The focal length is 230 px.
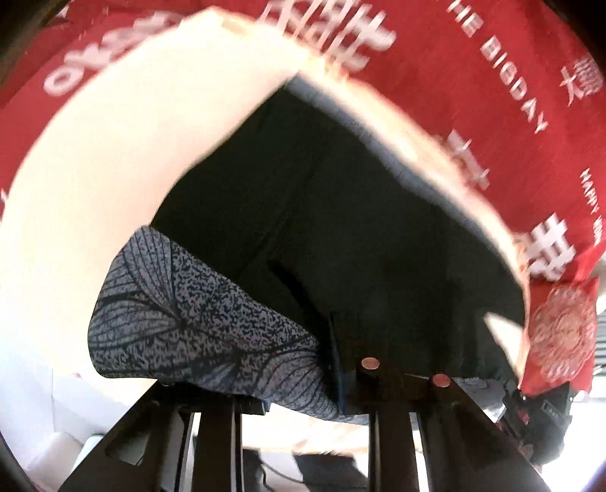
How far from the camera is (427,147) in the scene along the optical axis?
1.165ft

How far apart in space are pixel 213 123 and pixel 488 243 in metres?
0.502

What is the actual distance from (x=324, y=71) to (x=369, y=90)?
0.079 m

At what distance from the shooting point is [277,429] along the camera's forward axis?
0.189 meters

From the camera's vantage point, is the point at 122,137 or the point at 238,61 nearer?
the point at 122,137

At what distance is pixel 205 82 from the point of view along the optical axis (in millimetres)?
195

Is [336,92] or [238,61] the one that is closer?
[238,61]

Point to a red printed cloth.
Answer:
(474, 76)

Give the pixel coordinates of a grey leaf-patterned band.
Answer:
(197, 322)

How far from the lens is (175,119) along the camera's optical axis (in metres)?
0.174

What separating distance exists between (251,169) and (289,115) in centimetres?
9.2

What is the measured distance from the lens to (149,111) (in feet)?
0.531

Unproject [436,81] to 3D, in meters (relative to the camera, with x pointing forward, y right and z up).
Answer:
(0.237, 0.198, 0.267)

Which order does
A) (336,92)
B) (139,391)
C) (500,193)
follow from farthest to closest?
(500,193), (336,92), (139,391)

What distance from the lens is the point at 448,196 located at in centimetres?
35.5

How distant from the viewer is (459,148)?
31.2 centimetres

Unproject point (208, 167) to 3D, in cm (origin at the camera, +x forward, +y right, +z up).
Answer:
(16.9, -7.9, 7.3)

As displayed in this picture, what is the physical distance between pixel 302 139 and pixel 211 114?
0.099 meters

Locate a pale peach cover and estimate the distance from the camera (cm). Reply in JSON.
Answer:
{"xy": [114, 170], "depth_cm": 14.4}

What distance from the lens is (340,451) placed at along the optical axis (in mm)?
216
